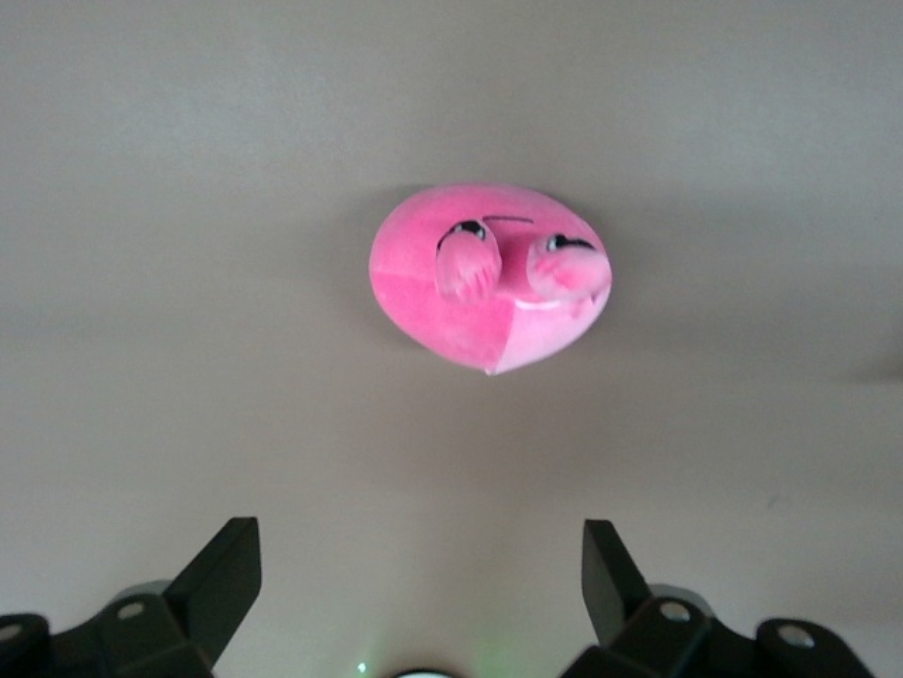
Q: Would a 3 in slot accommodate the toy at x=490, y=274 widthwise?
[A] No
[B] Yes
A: A
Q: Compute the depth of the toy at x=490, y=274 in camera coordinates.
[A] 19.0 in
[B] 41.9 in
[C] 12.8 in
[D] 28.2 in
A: C
